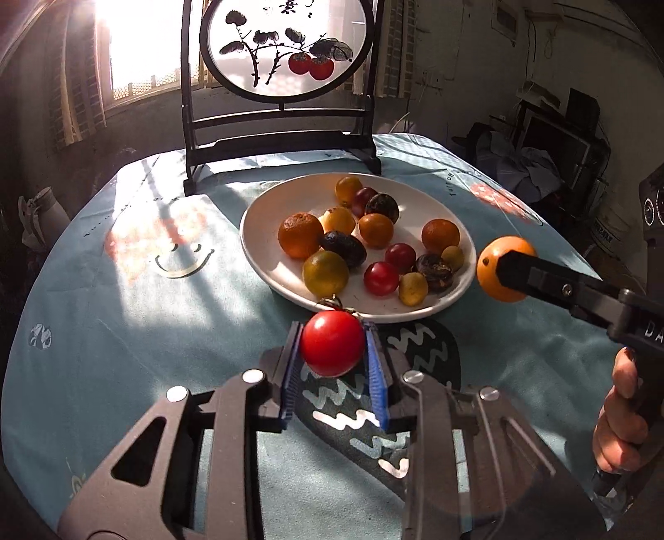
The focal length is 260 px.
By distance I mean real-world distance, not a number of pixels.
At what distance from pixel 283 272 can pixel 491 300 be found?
22.3cm

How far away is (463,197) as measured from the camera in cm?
40.1

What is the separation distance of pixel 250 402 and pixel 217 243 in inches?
9.49

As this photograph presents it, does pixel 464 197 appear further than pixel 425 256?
Yes

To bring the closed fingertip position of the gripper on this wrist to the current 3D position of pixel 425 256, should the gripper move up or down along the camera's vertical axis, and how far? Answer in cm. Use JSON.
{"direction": "up", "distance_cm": 4.2}

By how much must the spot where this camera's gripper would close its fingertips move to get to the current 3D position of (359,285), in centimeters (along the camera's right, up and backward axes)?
(2.6, 1.4, -10.7)

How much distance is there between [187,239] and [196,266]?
5.4 cm

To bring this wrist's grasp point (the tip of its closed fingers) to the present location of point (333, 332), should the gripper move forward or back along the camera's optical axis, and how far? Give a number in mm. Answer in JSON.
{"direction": "back", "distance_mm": 22}

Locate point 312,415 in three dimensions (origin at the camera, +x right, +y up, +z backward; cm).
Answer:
(-1.4, -10.6, -15.6)

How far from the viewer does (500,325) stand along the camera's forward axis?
21.5cm

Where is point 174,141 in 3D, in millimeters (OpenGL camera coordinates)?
(-654, 507, -819)

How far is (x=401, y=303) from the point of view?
22.1 centimetres

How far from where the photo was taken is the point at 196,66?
65.6 centimetres

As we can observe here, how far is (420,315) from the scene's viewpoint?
0.600ft

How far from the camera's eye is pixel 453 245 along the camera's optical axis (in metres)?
0.258

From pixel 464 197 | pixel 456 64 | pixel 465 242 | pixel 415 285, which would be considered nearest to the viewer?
pixel 415 285

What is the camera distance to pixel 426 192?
0.406 m

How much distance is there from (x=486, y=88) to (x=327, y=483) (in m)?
1.710

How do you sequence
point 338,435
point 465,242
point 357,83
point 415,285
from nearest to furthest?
1. point 338,435
2. point 415,285
3. point 465,242
4. point 357,83

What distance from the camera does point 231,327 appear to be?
20.0 cm

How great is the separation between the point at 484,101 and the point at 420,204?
4.444 feet

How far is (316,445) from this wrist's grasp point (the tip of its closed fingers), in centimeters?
8.7

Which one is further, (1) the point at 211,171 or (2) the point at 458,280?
(1) the point at 211,171

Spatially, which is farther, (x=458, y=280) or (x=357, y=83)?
(x=357, y=83)

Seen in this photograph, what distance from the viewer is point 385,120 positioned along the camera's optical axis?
1.046m

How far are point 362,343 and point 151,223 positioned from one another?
33.1 cm

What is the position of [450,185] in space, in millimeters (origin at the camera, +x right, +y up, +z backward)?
(227, 149, -435)
